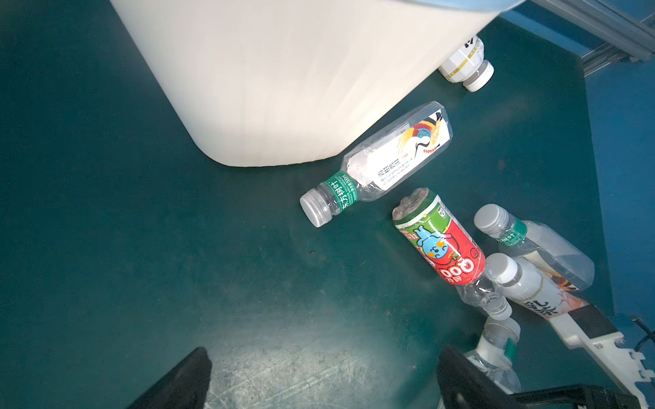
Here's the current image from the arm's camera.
Please report the distance between the lens and the white cap at column 503, row 267.
About 32.8 cm.

How far do I shift left or right to line up with the white cap at column 503, row 267?
Right 25.8 cm.

